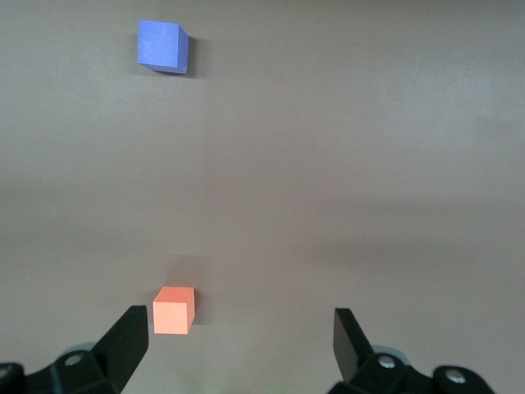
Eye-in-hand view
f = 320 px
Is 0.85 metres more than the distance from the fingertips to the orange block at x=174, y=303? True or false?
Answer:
True
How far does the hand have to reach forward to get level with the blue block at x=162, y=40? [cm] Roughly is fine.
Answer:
33
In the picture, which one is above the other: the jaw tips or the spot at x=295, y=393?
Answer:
The jaw tips
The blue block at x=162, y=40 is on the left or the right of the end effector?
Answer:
left
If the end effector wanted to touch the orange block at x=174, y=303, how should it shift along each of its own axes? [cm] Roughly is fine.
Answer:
left: 15, down: 17 and forward: 38
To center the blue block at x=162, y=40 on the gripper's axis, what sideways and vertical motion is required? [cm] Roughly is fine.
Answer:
left: 14 and up: 25
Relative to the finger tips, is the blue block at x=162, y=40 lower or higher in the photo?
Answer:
Higher
